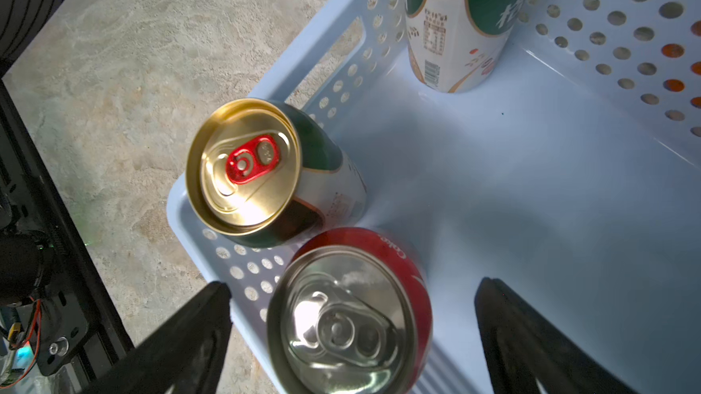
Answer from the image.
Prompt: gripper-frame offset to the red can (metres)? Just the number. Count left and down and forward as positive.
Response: [0.000, -0.006, 0.001]

